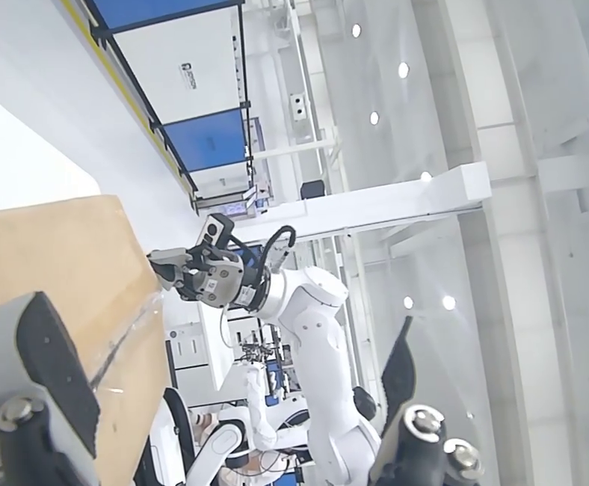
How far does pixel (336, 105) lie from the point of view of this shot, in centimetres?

664.0

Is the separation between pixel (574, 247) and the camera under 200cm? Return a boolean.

False

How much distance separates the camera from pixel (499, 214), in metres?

4.806

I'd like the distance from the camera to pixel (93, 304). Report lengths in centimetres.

26.1

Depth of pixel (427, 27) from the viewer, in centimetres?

542.5

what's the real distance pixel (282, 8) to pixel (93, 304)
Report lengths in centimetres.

689.7

